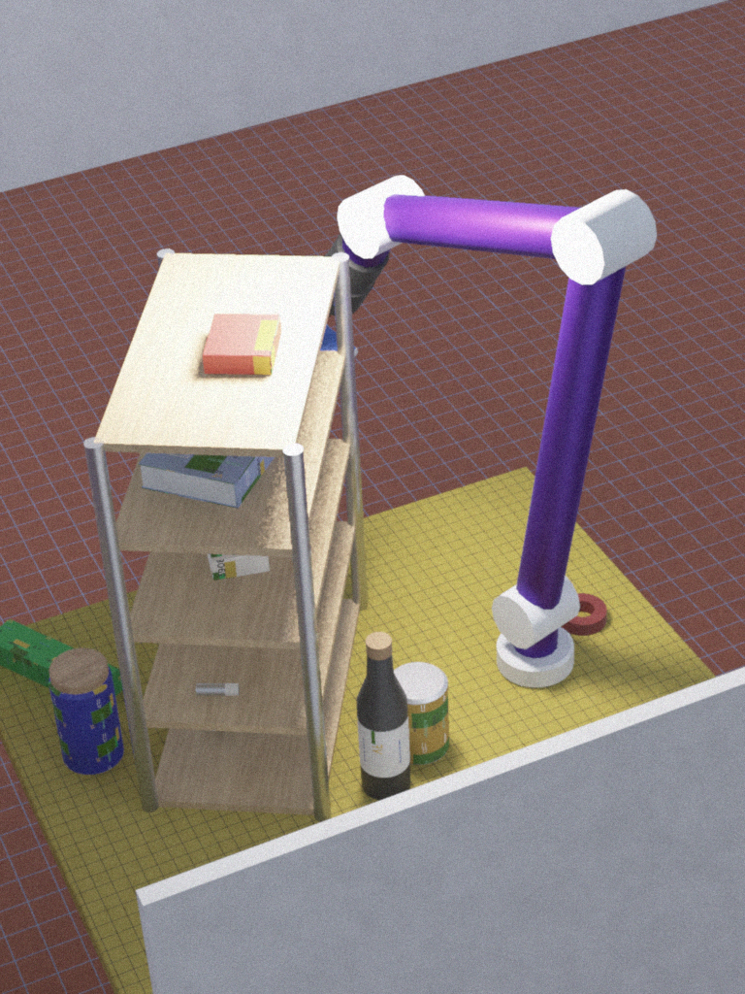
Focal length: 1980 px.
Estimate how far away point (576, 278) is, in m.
2.098
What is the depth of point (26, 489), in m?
4.065
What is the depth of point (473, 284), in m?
4.631
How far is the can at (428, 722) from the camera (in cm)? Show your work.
Actual span ≈ 12.4 cm
Edge pixels: (418, 662), (435, 760)
Span in the image = √((435 − 418)² + (760 − 662)²) = 99 px
Distance = focal length × actual span / span in the image = 1980 × 12.4 / 99 = 248.0 cm
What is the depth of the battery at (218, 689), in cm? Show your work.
Actual span ≈ 5.1 cm
Edge pixels: (195, 689), (239, 689)
Span in the image = 239 − 195 = 44 px
Distance = focal length × actual span / span in the image = 1980 × 5.1 / 44 = 229.5 cm
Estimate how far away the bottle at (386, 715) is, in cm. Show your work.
Actual span ≈ 5.9 cm
Edge pixels: (357, 717), (407, 714)
Span in the image = √((407 − 357)² + (717 − 714)²) = 50 px
Distance = focal length × actual span / span in the image = 1980 × 5.9 / 50 = 233.6 cm
